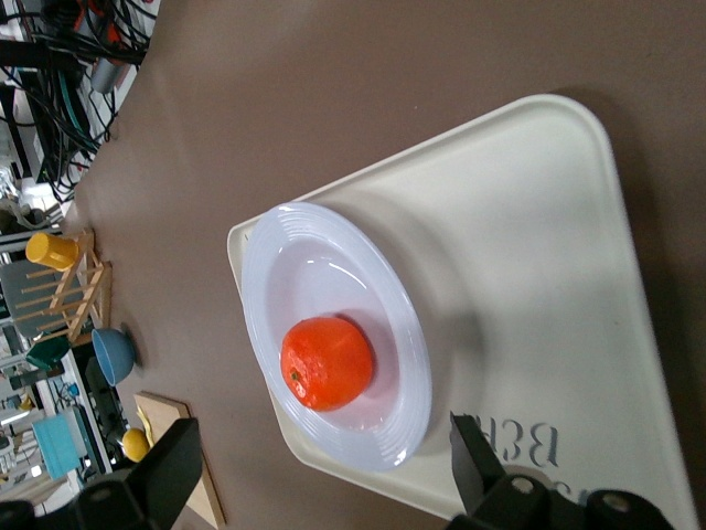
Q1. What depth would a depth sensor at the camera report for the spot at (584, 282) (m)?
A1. 0.215 m

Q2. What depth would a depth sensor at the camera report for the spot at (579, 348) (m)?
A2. 0.225 m

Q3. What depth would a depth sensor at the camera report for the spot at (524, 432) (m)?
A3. 0.263 m

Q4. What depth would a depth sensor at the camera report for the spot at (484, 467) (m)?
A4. 0.115 m

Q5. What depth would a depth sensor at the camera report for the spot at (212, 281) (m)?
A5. 0.549 m

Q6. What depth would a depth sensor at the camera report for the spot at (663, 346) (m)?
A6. 0.199 m

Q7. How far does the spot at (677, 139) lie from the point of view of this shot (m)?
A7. 0.176 m

